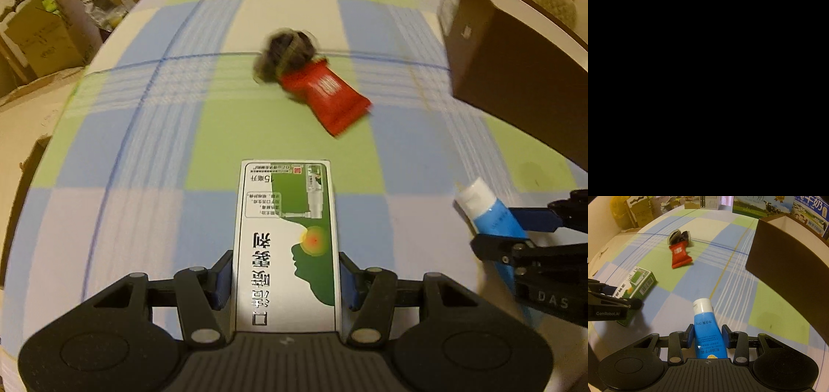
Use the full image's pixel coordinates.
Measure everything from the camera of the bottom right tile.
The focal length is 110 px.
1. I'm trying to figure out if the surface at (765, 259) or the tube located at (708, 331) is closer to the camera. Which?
tube located at (708, 331)
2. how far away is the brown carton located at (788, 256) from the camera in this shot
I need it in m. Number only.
0.135
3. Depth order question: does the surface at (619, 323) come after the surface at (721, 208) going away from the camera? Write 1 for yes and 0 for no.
0
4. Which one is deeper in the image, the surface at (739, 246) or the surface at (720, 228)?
surface at (720, 228)
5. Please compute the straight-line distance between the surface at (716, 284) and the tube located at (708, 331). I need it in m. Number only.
0.109
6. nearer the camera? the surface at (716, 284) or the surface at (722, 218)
surface at (716, 284)
